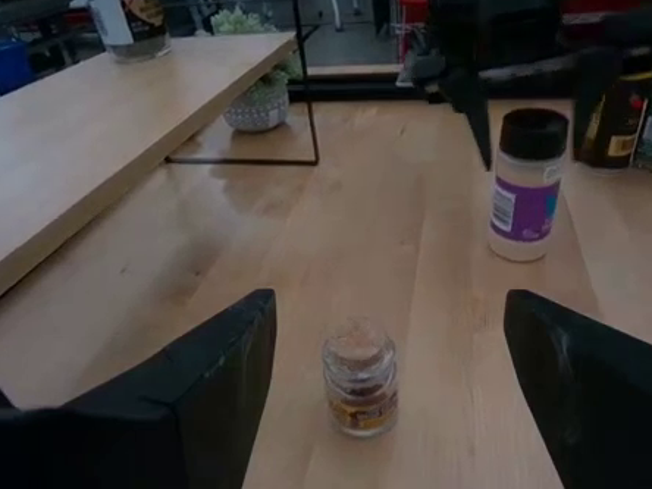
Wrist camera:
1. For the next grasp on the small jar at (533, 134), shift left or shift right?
Right.
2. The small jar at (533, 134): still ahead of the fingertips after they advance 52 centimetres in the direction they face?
Nope.
